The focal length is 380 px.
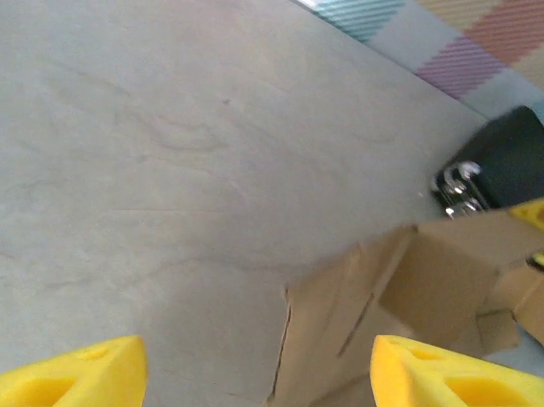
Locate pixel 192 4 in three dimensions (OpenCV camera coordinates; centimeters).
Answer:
(-8.7, -21.7, 41.0)

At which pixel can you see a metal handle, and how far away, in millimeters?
(456,186), 452 millimeters

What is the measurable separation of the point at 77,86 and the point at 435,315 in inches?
12.86

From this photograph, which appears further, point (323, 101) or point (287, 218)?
point (323, 101)

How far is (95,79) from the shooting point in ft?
1.092

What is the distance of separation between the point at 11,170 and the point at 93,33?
0.502 feet

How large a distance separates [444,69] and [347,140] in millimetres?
213

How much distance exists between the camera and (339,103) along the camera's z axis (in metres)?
0.464

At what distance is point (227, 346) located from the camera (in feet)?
1.023

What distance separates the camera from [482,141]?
1.624ft

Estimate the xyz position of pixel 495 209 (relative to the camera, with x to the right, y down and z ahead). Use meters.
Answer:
(0.256, 0.007, 0.439)

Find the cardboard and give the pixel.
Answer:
[367,308]

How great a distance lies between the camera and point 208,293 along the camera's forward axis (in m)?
0.319

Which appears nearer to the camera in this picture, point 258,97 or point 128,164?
point 128,164

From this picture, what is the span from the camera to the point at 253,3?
17.82 inches

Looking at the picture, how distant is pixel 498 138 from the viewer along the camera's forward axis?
1.577 feet

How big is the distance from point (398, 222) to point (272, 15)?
0.291 m

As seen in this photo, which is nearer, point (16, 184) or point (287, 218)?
point (16, 184)

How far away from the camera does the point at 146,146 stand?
1.099 feet
